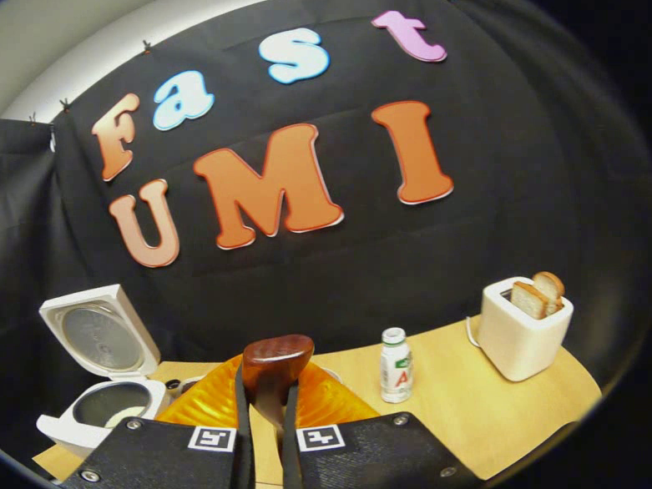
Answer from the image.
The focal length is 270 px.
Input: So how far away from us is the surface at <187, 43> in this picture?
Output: 56.5 cm
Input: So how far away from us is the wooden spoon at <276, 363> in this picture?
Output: 9.8 cm
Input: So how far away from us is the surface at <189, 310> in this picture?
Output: 77.3 cm
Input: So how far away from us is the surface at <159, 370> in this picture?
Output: 69.3 cm
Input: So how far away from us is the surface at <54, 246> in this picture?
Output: 63.0 cm
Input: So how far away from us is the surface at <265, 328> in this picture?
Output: 76.0 cm
